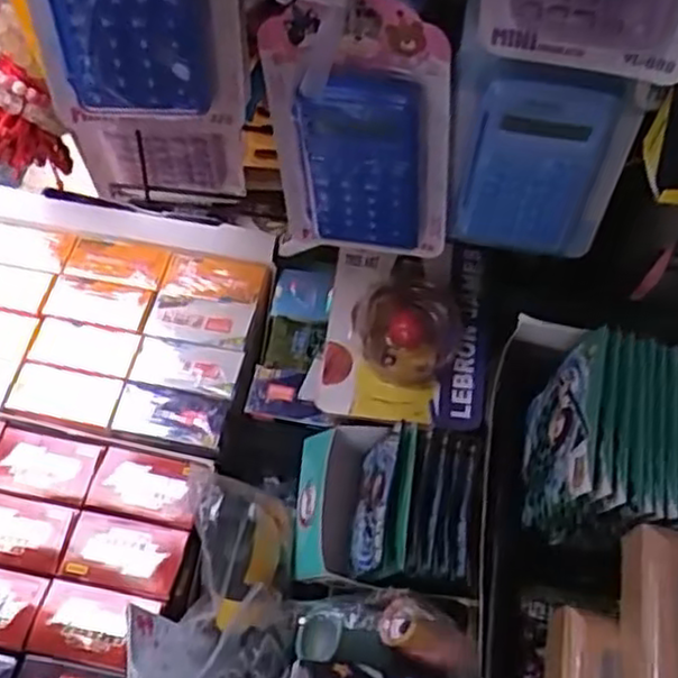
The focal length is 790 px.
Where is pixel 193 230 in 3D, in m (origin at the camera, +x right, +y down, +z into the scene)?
(-0.108, -0.080, 0.582)

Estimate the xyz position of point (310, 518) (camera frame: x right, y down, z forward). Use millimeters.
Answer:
(-18, 110, 487)

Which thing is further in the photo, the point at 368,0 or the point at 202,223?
the point at 202,223

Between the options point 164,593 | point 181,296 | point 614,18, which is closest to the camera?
point 614,18

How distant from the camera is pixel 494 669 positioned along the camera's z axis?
387 millimetres

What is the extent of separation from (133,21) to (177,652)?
0.327 metres

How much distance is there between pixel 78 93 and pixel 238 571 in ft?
0.894

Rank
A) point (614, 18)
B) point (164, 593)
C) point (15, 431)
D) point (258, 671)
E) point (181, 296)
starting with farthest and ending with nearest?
point (181, 296) > point (15, 431) > point (164, 593) > point (258, 671) > point (614, 18)

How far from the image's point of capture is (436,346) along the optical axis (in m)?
0.495

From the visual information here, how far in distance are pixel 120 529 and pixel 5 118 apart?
0.271m

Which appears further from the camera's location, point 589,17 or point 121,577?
point 121,577

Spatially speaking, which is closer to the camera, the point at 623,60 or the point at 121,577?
the point at 623,60

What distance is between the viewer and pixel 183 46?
0.334 metres

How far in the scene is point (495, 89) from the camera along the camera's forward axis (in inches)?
14.02

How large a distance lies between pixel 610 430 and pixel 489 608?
0.112 metres

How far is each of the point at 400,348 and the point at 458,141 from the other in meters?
0.151

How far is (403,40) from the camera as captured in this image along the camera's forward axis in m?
0.346

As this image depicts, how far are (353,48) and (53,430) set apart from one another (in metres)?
0.312

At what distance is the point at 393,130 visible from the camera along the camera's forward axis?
1.209 feet

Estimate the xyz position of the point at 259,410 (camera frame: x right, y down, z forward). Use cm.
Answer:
(-5.2, 4.7, 51.8)

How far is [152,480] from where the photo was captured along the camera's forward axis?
490 mm

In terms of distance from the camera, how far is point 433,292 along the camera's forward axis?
51.0cm

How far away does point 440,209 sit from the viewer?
16.11 inches
